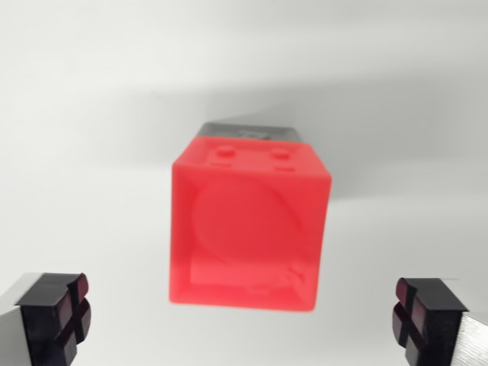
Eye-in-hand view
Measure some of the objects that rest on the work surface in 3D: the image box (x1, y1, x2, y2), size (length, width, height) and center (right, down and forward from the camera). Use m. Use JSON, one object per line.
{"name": "red plastic cube", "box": [170, 136, 331, 311], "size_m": [0.055, 0.054, 0.109], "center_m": [0.003, 0.005, 0.190]}

